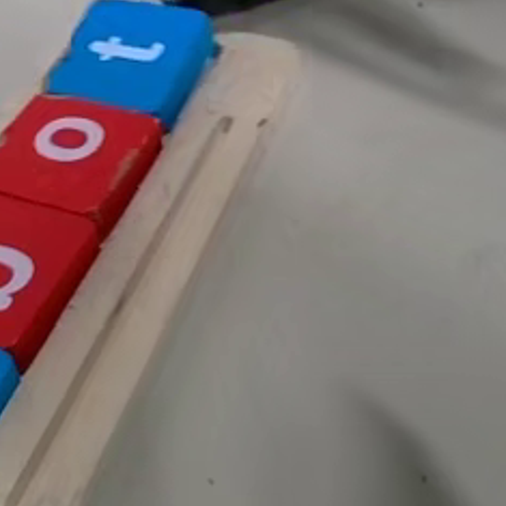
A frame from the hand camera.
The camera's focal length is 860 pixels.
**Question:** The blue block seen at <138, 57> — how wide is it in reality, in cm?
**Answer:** About 3.0 cm across.

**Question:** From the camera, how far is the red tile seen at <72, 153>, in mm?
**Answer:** I'd say 169 mm.

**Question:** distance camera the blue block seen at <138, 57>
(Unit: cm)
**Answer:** Looks like 18.8 cm.

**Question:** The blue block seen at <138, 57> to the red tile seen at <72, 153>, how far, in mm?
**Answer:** I get 31 mm.

